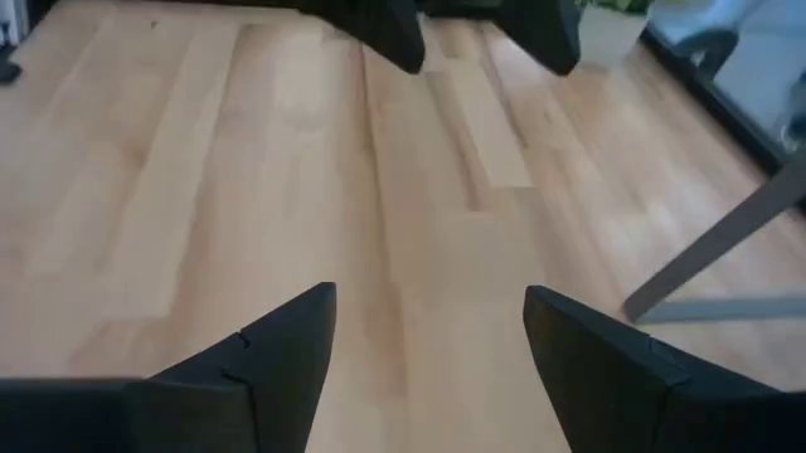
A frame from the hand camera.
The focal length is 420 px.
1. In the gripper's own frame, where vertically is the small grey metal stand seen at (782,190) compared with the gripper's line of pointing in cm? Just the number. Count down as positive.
-0.8
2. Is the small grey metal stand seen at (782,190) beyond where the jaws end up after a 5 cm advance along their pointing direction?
yes
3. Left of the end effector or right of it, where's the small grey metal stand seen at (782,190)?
right
